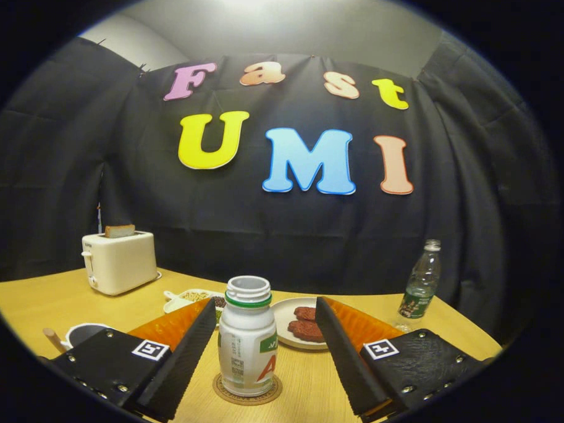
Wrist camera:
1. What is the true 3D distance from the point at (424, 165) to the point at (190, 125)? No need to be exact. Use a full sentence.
The distance separating the point at (424, 165) and the point at (190, 125) is roughly 97 cm.
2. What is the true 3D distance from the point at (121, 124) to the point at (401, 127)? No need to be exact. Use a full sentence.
The distance separating the point at (121, 124) and the point at (401, 127) is roughly 137 cm.
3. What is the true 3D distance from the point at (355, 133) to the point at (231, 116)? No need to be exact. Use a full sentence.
The distance separating the point at (355, 133) and the point at (231, 116) is roughly 48 cm.
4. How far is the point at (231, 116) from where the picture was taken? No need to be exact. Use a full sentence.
The z-distance from the camera to the point at (231, 116) is 72 cm.
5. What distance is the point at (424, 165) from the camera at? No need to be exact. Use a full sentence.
The point at (424, 165) lies at roughly 62 cm from the camera.
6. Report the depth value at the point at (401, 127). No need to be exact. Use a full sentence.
The z-distance from the camera to the point at (401, 127) is 65 cm.
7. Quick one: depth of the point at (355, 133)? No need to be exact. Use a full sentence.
The camera is separated from the point at (355, 133) by 66 cm.
